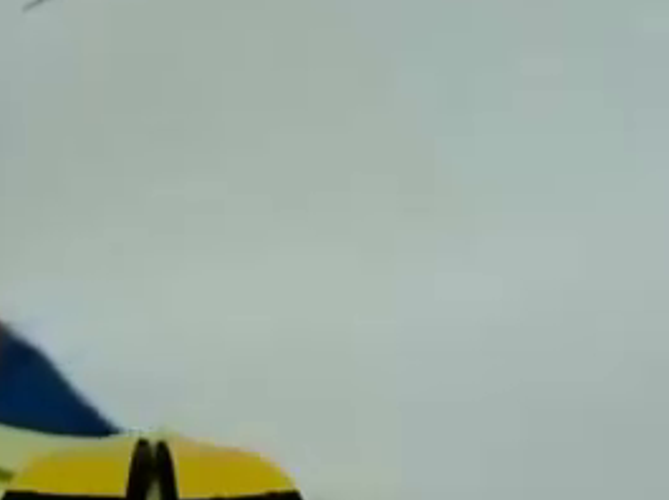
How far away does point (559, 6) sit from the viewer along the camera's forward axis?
0.496 feet

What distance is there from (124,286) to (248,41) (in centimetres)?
11.1

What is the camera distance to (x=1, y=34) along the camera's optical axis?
357 mm

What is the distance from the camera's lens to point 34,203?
23.3 cm

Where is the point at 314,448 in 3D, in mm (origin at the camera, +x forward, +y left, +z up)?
(135, 3, -52)

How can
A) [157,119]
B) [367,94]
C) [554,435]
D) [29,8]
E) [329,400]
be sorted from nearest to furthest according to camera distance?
1. [554,435]
2. [329,400]
3. [367,94]
4. [157,119]
5. [29,8]

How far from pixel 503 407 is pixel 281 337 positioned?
2.60 inches

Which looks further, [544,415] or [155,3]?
[155,3]

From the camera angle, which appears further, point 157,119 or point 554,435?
point 157,119

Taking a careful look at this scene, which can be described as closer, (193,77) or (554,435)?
(554,435)

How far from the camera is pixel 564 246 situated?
0.129m

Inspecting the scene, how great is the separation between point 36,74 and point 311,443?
28.9cm

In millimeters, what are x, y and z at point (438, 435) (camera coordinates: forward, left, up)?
(125, -28, -44)

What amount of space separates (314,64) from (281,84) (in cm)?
1.4

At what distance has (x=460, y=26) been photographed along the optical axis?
0.165 meters

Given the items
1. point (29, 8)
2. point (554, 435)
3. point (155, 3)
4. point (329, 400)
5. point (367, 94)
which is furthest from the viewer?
point (29, 8)

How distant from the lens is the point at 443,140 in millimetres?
154

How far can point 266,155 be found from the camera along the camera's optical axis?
0.181 metres

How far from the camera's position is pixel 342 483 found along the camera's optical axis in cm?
12.9

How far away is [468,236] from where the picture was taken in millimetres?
141

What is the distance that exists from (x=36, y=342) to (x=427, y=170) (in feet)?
0.538

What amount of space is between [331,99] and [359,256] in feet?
0.190

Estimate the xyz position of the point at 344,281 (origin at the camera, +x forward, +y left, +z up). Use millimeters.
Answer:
(151, -3, -9)
